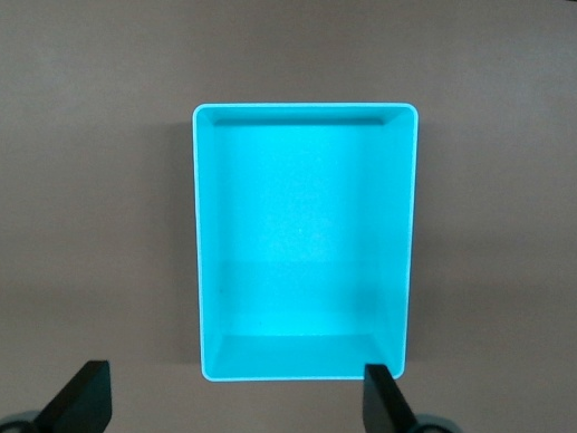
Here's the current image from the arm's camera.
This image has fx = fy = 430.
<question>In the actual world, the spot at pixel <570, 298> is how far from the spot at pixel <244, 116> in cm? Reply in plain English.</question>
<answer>Roughly 51.3 centimeters in a straight line.</answer>
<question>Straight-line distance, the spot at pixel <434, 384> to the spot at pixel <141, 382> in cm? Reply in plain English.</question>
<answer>They're about 42.1 centimeters apart.</answer>
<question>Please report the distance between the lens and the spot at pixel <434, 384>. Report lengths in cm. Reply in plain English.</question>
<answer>Approximately 62.7 centimeters.</answer>
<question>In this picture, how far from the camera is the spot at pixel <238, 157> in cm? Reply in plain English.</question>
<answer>Roughly 55.5 centimeters.</answer>
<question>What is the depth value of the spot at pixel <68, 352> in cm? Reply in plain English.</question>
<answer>Its depth is about 59.5 centimeters.</answer>
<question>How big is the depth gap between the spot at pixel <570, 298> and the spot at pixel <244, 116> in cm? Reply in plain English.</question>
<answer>Around 9.7 centimeters deeper.</answer>
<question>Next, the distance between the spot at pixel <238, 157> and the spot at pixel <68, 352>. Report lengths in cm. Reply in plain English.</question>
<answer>I get 36.6 centimeters.</answer>
